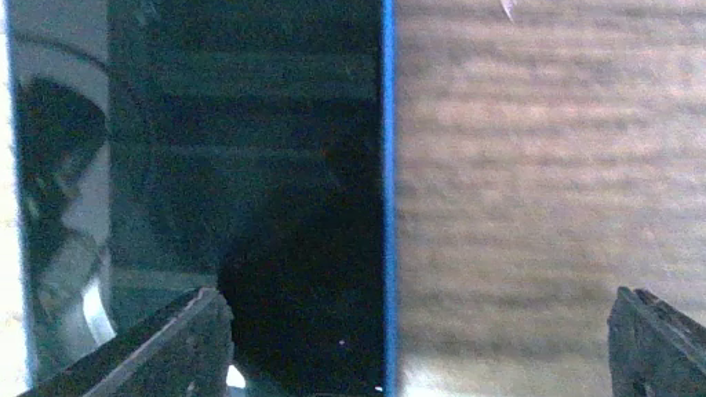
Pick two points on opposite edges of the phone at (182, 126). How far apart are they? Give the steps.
Physical size ≈ 7.1 cm
Edges: (16, 128), (391, 125)
Apparent size = √((391 - 16)² + (128 - 125)²) = 375 px
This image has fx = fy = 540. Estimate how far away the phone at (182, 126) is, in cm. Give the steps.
Distance = focal length × physical size / apparent size = 540 × 7.1 / 375 = 10.2 cm
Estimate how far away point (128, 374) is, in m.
0.068
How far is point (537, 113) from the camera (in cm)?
10.1
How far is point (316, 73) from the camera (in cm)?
9.5
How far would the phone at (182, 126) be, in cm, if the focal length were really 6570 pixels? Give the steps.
Distance = focal length × physical size / apparent size = 6570 × 7.1 / 375 = 124.4 cm
